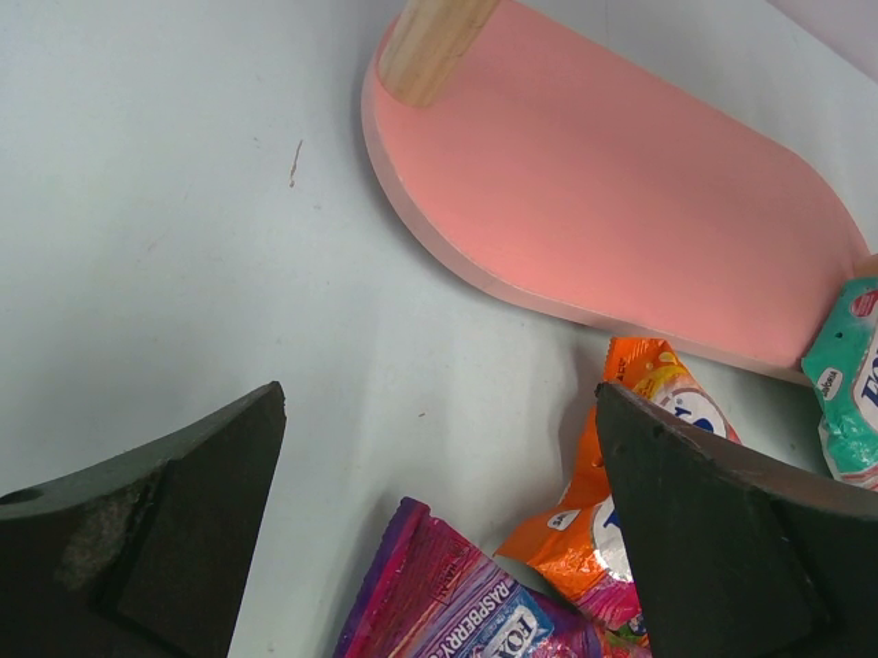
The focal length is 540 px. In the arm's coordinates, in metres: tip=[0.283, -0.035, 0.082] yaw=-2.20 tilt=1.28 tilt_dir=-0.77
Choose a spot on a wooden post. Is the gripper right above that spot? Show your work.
Wooden post: pixel (434, 33)
Where the gripper would land: (358, 438)
Gap right in the picture ≈ 0.000 m
Gap up in the picture ≈ 0.144 m
Picture right, in the arm's axes = (cos(yaw), sin(yaw)) = (cos(-2.20), sin(-2.20)) = (-0.589, -0.808)
Picture up, in the arm's axes = (-sin(yaw), cos(yaw)) = (0.808, -0.589)
Move = gap right × picture right + gap up × picture up = 0.000 × (-0.589, -0.808) + 0.144 × (0.808, -0.589) = (0.116, -0.085) m
New position = tip + move = (0.283, -0.035) + (0.116, -0.085) = (0.399, -0.120) m
Distance to move = √(0.116² + (-0.085)²) = 0.144 m
Lined up (within 0.02 m)? 0.144 ≥ 0.02, so no
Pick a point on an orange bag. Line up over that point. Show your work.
Orange bag: pixel (571, 542)
Where the gripper would land: (358, 438)
Gap right in the picture ≈ 0.078 m
Gap up in the picture ≈ -0.038 m
Picture right, in the arm's axes = (cos(yaw), sin(yaw)) = (cos(-2.20), sin(-2.20)) = (-0.589, -0.808)
Picture up, in the arm's axes = (-sin(yaw), cos(yaw)) = (0.808, -0.589)
Move = gap right × picture right + gap up × picture up = 0.078 × (-0.589, -0.808) + (-0.038) × (0.808, -0.589) = (-0.077, -0.041) m
New position = tip + move = (0.283, -0.035) + (-0.077, -0.041) = (0.206, -0.076) m
Distance to move = √((-0.077)² + (-0.041)²) = 0.087 m
Lined up before the move (within 0.02 m)? 0.087 ≥ 0.02, so no
